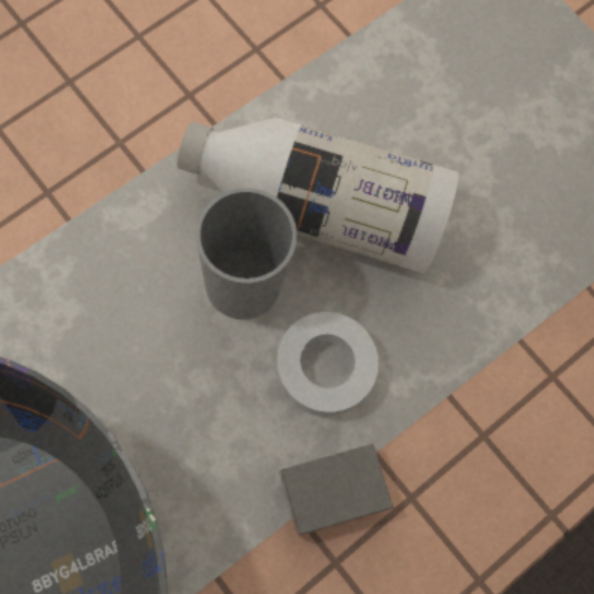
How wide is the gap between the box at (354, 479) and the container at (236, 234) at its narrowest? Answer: ~9.1 cm
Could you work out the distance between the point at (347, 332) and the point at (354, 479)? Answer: ~8.4 cm
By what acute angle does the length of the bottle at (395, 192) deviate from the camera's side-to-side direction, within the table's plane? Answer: ~17°
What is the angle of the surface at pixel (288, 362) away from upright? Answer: ~90°
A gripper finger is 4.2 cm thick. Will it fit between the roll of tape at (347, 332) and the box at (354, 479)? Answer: No
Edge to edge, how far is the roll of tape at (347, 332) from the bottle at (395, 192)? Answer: ~3.8 cm
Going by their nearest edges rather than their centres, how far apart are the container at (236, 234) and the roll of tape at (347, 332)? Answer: ~1.8 cm
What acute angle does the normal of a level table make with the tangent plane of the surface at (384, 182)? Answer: ~90°
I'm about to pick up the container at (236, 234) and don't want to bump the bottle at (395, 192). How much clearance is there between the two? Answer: ~0.7 cm
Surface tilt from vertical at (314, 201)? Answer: ~48°
